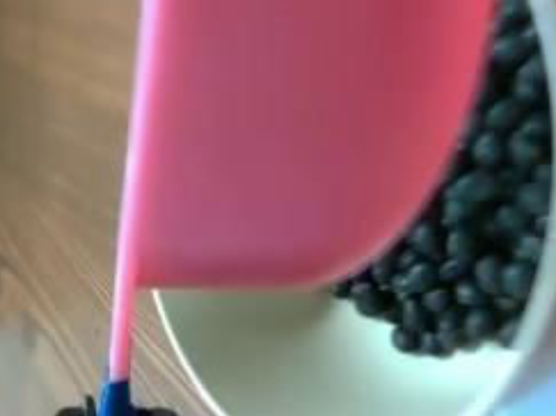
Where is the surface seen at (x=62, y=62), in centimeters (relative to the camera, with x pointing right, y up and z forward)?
(-17.9, 12.2, 59.8)

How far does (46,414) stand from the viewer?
65.6 centimetres

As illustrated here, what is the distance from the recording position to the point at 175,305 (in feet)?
0.850

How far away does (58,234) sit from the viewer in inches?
24.40

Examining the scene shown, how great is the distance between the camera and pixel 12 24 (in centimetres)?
70.7

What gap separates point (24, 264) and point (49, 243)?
81mm

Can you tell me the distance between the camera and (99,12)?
53.5 cm

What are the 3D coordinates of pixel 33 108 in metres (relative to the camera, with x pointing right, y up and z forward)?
(-0.227, 0.093, 0.661)

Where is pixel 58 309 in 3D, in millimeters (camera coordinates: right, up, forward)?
(-190, -89, 625)

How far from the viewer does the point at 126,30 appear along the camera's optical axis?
500mm

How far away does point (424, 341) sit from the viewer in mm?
238

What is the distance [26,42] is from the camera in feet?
2.214

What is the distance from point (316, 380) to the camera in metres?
0.246
